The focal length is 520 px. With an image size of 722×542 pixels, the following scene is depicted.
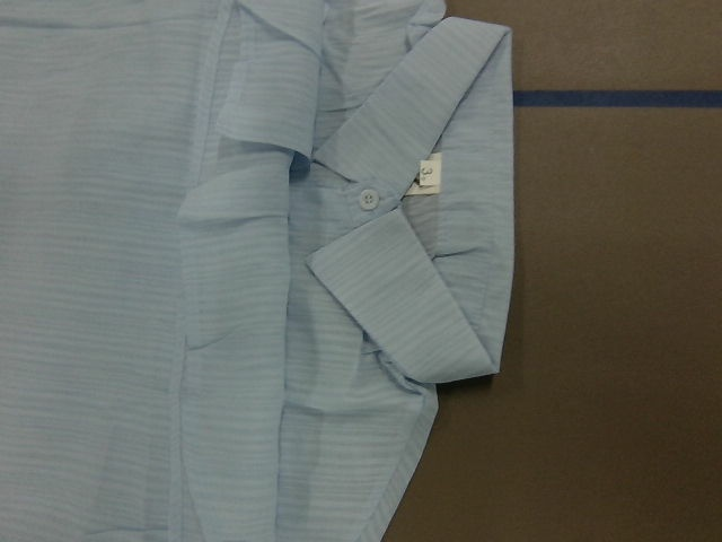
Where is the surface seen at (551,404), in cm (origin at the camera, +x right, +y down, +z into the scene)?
(9.8, 7.0, 27.0)

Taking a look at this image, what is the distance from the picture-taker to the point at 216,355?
0.302 meters

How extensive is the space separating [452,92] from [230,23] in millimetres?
154

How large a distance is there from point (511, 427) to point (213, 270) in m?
0.189

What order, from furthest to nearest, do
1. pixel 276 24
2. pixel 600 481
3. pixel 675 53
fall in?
1. pixel 276 24
2. pixel 675 53
3. pixel 600 481

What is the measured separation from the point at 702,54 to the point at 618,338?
16.6cm

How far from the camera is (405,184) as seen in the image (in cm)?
30.2

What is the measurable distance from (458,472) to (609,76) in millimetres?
235

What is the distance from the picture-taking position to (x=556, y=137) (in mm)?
294

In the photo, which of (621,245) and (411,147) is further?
(411,147)

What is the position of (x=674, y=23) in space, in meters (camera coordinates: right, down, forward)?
(0.177, -0.139, 0.294)

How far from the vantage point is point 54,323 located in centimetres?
32.6

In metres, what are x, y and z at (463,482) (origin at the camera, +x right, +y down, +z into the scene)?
(0.052, 0.111, 0.271)

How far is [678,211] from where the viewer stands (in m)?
0.276

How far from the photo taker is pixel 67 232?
0.336 metres

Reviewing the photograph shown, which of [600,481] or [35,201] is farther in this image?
[35,201]

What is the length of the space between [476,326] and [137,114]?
0.828ft

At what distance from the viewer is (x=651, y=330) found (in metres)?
0.268

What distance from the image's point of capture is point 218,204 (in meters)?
0.316

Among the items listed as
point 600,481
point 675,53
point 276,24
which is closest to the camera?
point 600,481

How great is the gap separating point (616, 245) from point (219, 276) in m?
0.223

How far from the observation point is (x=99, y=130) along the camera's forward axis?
34.2 centimetres

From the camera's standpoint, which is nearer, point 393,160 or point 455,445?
point 455,445
